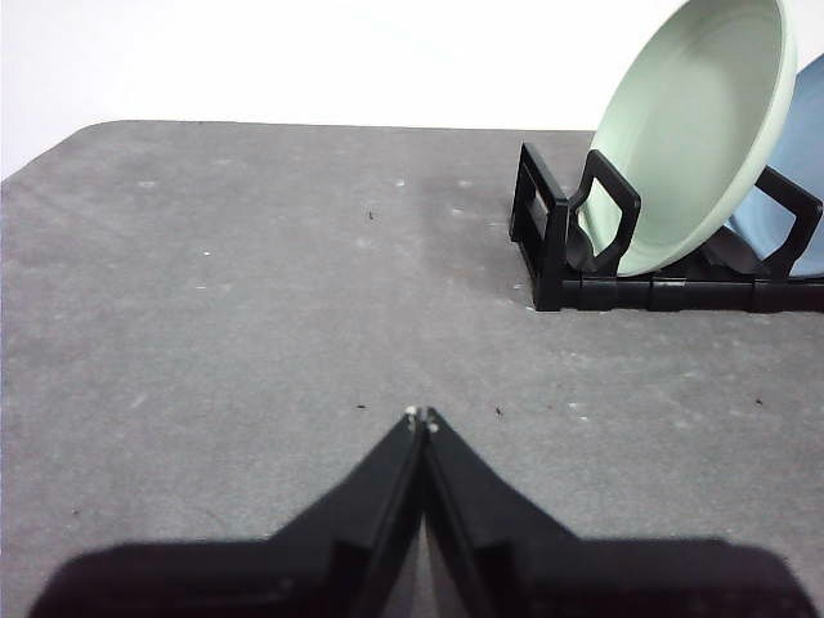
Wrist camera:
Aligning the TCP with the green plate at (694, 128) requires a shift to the right.
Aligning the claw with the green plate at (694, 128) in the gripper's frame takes 7 inches to the right and 2 inches up.
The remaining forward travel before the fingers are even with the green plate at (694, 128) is 12 inches.
